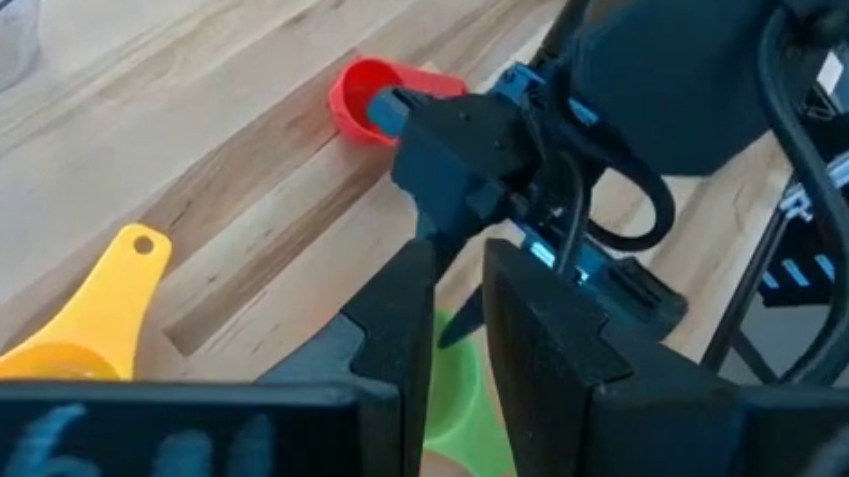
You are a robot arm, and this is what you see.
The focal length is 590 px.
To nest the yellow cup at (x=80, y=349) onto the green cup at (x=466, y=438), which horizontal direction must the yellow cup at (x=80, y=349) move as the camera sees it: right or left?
right
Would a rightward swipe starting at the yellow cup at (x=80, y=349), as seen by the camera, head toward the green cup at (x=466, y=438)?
yes
